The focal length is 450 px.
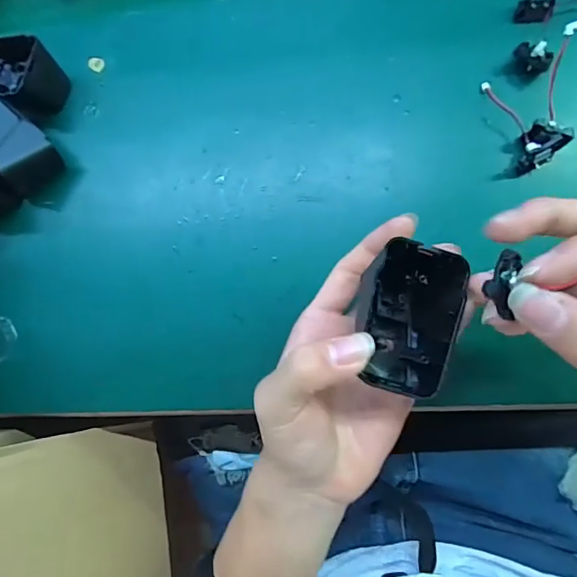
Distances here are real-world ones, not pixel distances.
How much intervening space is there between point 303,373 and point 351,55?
0.796 ft

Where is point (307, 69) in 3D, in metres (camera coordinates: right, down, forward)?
(0.012, -0.159, 0.328)

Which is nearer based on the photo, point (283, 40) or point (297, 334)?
point (297, 334)

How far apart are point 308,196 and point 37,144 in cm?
19.0

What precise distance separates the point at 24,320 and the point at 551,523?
0.436 metres

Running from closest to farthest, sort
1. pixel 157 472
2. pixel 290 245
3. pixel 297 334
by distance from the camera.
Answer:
pixel 297 334 < pixel 290 245 < pixel 157 472

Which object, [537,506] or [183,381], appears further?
[537,506]

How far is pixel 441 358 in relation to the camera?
22.4cm

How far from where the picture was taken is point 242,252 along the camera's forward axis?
0.313 m

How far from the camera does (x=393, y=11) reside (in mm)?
333

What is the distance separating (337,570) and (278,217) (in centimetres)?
28.1

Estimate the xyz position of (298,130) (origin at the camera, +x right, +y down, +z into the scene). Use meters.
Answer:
(0.005, -0.111, 0.319)

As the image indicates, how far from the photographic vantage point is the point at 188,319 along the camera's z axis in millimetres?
320

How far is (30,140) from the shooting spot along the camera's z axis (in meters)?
0.287

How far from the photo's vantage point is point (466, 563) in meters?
0.359

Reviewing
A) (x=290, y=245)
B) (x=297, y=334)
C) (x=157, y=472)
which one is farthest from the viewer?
(x=157, y=472)

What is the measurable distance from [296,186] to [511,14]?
0.599 ft

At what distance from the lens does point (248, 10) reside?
338 mm

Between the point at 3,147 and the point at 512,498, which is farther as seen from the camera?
the point at 512,498

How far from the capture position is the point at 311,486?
0.793 feet

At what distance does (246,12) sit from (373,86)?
115 millimetres

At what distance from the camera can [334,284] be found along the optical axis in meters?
0.259

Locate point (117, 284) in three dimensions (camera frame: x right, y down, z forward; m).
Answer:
(-0.127, -0.004, 0.319)
